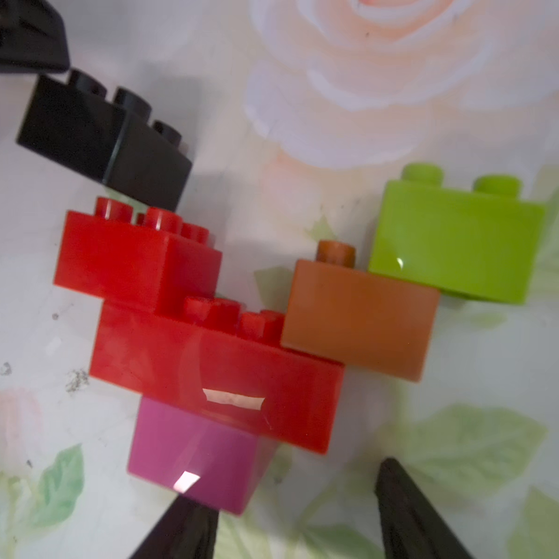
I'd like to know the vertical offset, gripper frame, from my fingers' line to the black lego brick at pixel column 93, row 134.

Aligning the fingers with the black lego brick at pixel column 93, row 134, as seen in the wrist camera, takes a vertical move of 3.4 in up.

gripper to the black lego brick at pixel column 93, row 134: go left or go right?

To bring the tool in line with the black lego brick at pixel column 93, row 134, nudge it left.

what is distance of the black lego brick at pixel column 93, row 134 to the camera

Along the camera's viewing axis, the black lego brick at pixel column 93, row 134 is 3.3 in out.

